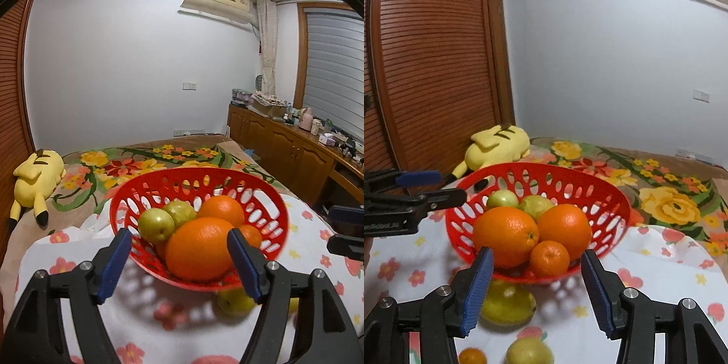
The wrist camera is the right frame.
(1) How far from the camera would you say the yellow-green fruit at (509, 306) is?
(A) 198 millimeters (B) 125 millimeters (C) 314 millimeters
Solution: (A) 198 millimeters
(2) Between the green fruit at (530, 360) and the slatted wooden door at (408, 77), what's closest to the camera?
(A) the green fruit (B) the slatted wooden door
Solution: (A) the green fruit
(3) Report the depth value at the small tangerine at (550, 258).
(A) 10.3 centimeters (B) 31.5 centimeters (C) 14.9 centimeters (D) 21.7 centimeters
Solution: (D) 21.7 centimeters
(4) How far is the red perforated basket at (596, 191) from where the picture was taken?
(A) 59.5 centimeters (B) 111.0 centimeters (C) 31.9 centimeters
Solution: (C) 31.9 centimeters
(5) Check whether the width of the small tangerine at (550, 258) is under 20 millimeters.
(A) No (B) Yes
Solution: (A) No
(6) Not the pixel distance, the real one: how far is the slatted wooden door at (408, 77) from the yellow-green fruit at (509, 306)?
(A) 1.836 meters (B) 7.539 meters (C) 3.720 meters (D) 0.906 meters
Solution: (D) 0.906 meters
